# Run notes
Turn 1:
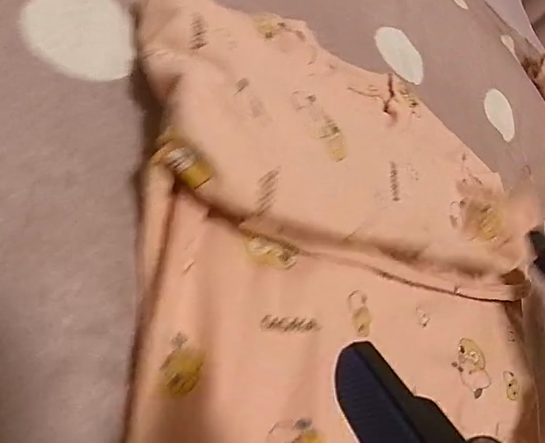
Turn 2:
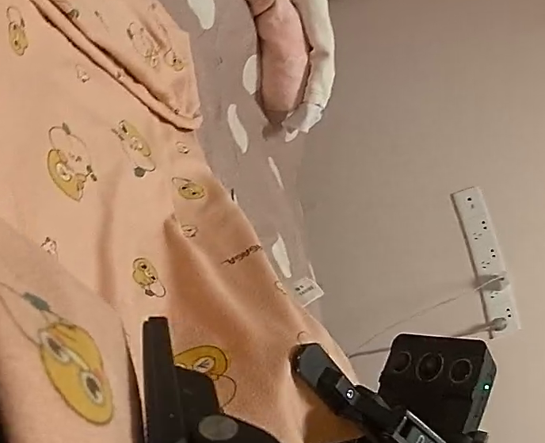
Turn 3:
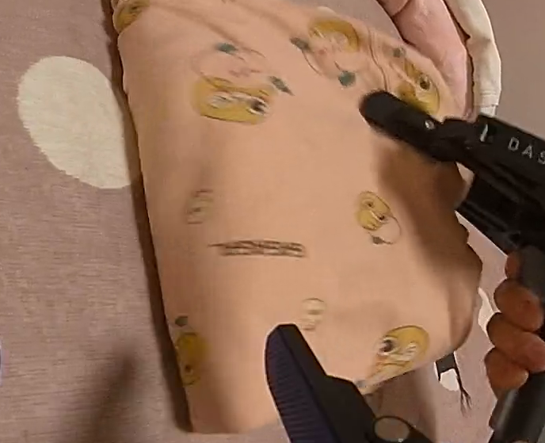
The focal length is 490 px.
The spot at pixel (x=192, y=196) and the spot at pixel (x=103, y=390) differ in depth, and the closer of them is the spot at pixel (x=103, y=390).
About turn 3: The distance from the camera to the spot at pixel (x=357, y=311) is 18.9 centimeters.
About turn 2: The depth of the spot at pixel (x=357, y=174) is 145.1 centimeters.
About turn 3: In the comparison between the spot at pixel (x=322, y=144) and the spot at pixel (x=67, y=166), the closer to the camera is the spot at pixel (x=67, y=166).
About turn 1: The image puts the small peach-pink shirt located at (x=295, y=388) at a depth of 20.6 centimeters.
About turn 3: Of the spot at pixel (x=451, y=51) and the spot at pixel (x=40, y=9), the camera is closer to the spot at pixel (x=40, y=9).
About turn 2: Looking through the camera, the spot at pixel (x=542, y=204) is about 128.5 centimeters away.
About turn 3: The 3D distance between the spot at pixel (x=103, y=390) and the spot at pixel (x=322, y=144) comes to 13.4 centimeters.
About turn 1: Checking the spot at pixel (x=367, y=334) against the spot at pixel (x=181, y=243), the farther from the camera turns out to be the spot at pixel (x=367, y=334).
